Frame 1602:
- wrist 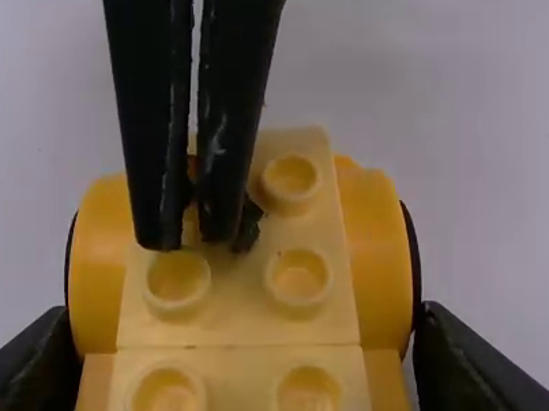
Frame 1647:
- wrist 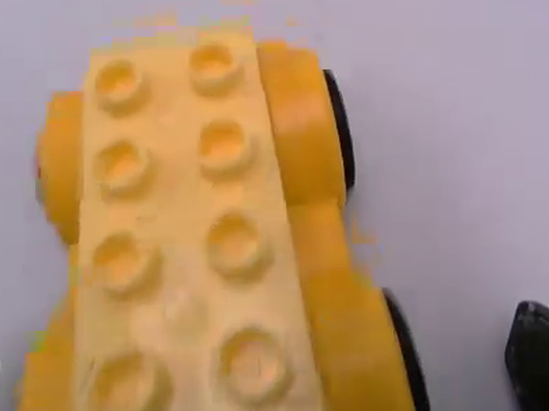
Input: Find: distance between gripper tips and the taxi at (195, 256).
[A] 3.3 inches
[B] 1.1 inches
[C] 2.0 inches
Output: [B] 1.1 inches
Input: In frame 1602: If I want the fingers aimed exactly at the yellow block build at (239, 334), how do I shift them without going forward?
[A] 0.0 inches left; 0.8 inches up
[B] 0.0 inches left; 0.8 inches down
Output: [A] 0.0 inches left; 0.8 inches up
